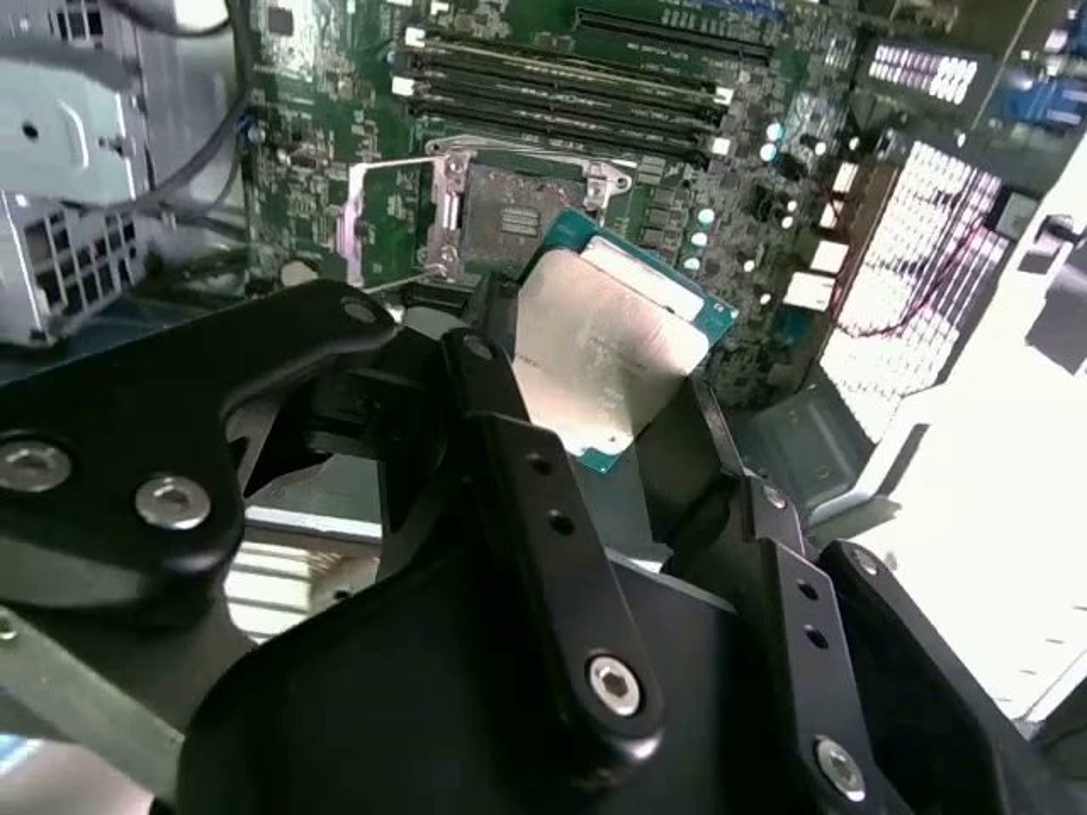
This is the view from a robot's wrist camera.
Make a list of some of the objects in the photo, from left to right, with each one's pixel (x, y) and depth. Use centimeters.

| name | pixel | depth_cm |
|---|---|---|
| silver metal computer case | [73, 128] | 25.1 |
| black cable | [162, 192] | 28.1 |
| black cable | [162, 275] | 38.0 |
| black cable | [191, 207] | 36.5 |
| black cable | [236, 233] | 37.0 |
| green computer motherboard | [401, 140] | 33.0 |
| black RAM module | [462, 85] | 31.3 |
| black RAM module | [518, 123] | 32.2 |
| black RAM module | [547, 77] | 31.1 |
| black RAM module | [659, 85] | 31.1 |

